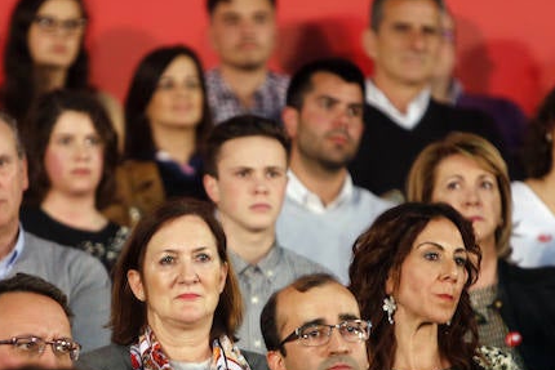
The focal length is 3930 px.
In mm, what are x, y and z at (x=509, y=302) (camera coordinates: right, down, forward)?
(598, 303, 10147)

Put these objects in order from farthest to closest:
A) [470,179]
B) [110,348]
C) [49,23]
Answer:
1. [49,23]
2. [470,179]
3. [110,348]

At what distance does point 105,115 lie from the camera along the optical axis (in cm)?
1101

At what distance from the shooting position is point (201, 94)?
11989 millimetres

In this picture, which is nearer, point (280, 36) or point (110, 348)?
point (110, 348)

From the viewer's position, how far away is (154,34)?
13.4 m

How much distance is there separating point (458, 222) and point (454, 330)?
1.03ft

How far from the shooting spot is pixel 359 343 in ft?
27.2

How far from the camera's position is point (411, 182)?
34.4 feet

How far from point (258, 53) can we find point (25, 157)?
2.28 metres

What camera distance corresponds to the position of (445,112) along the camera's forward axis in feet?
40.4

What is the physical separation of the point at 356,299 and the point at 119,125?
9.24 ft

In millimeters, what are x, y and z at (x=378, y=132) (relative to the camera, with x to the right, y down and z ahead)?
(314, -164, 12191)

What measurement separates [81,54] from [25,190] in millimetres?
1472

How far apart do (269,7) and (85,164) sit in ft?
6.79

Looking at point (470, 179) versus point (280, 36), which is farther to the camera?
point (280, 36)

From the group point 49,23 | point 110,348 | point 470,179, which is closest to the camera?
point 110,348

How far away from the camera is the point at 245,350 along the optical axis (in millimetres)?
9252

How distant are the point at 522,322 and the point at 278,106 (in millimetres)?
2732

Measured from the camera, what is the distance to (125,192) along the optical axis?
1125 cm

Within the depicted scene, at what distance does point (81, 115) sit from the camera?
429 inches

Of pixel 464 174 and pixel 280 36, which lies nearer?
pixel 464 174

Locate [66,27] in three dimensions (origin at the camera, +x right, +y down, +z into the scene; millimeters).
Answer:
(-655, -488, 12182)
